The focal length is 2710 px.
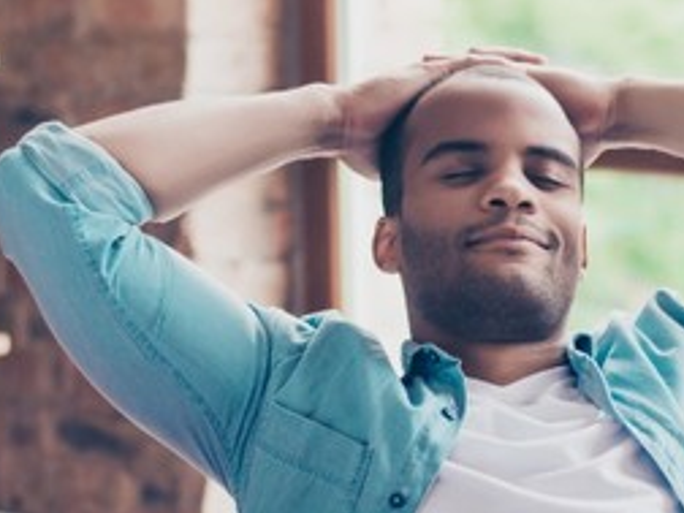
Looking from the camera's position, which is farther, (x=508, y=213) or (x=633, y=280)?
(x=633, y=280)

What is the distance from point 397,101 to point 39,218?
367mm

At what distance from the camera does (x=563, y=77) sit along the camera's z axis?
2525mm

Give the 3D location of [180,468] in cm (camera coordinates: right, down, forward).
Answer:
(-22, 29, 367)

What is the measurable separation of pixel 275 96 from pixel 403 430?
1.44ft

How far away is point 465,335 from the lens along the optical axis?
2.38 meters

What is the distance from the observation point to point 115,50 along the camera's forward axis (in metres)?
3.66

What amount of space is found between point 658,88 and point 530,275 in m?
0.32

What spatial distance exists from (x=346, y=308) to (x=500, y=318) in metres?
1.39

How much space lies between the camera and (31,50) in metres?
3.75

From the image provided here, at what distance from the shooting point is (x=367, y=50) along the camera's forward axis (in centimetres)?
372

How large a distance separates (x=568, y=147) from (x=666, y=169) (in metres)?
1.06

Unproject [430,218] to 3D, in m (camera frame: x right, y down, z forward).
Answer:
(0.08, -0.03, 2.41)

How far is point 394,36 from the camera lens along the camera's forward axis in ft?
12.2

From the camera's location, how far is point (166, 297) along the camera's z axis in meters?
2.32

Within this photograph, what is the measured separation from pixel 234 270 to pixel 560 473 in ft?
4.82

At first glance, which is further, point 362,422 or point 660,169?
point 660,169

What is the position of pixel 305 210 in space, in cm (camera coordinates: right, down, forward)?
(-5, -6, 375)

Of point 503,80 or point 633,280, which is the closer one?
point 503,80

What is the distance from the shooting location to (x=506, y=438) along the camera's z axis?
2307mm

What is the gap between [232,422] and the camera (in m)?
2.32
